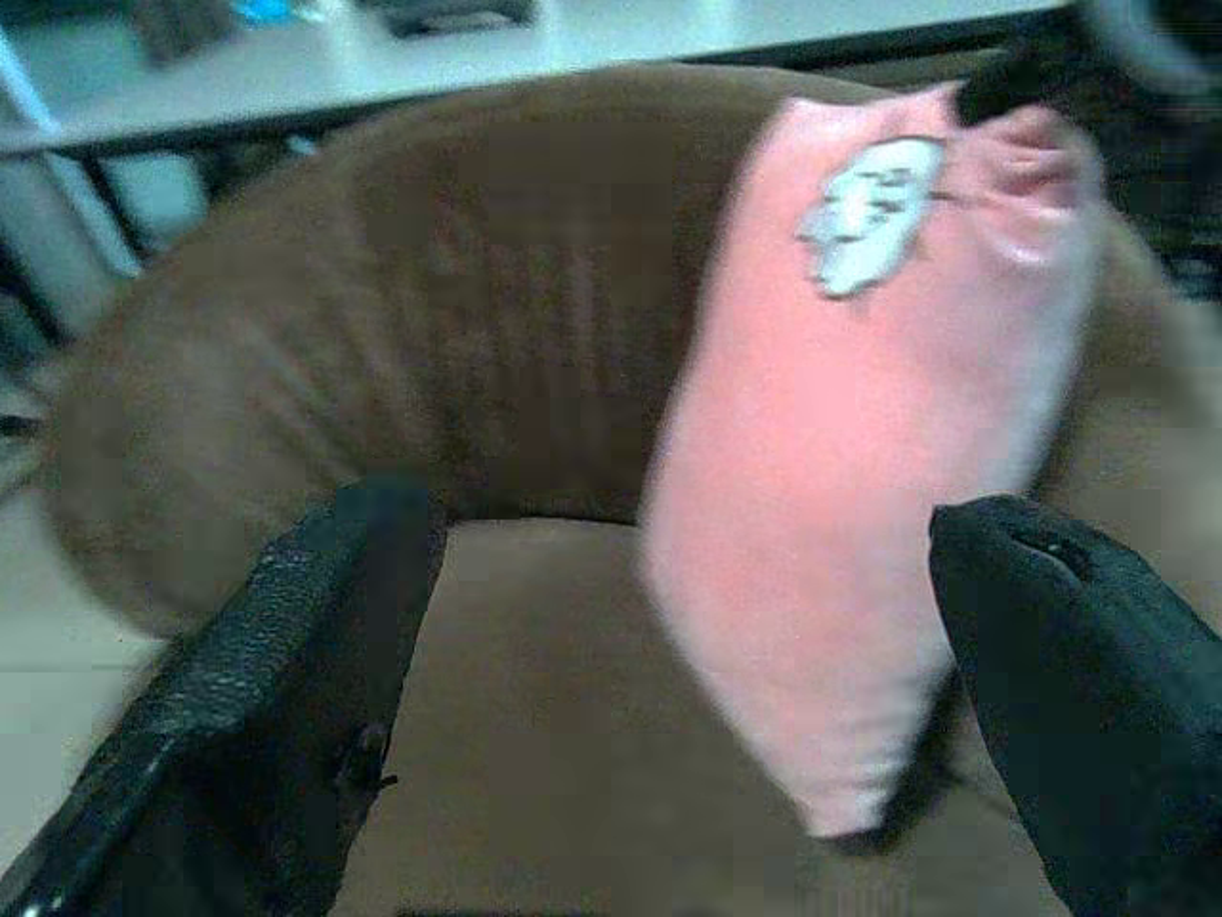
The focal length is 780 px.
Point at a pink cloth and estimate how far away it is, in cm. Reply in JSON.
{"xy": [884, 352], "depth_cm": 37.7}
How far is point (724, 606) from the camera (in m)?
0.462
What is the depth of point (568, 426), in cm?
69.2
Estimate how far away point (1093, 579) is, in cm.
7.4
